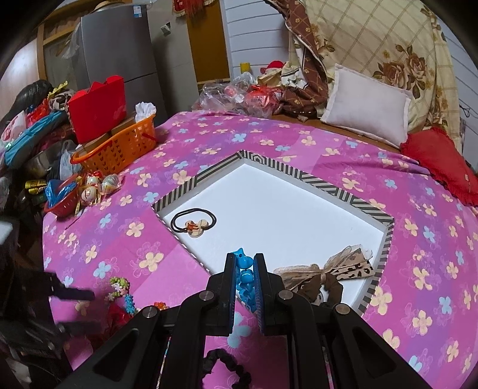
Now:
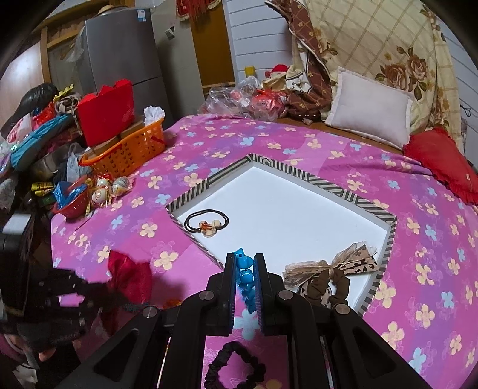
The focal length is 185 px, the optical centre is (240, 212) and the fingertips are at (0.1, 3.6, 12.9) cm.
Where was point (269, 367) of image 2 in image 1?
[254, 375]
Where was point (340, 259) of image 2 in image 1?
[332, 263]
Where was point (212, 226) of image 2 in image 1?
[199, 226]
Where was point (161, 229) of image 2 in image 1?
[148, 229]
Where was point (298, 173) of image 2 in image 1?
[290, 171]
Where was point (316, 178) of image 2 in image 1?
[309, 176]
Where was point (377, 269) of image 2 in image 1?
[373, 274]
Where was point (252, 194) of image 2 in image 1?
[242, 192]
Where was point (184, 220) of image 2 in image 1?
[170, 220]
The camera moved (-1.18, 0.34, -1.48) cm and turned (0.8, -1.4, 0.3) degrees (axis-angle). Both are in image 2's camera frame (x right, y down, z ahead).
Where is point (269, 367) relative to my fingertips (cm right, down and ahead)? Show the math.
In image 1: (254, 375)
Lens distortion: too large to triangulate
Depth by eye ~ 14.7 cm
Right of the camera ~ 3.1 cm
Down from the camera ~ 16.9 cm
From the fingertips = (right, down, depth) - fingertips = (3.1, 16.9, 14.7) - (0.1, 3.6, 12.9) = (3.0, 13.3, 1.8) cm
If I closed now, would that point be between the fingertips? no
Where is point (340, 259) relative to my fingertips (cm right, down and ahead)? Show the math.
In image 1: (332, 263)
Lens distortion: too large to triangulate
Depth by eye ~ 20.2 cm
Right of the camera ~ 12.5 cm
Down from the camera ~ 5.9 cm
From the fingertips = (right, down, depth) - fingertips = (12.5, 5.9, 20.2) - (0.1, 3.6, 12.9) = (12.4, 2.3, 7.3) cm
If I closed now, would that point be between the fingertips? no
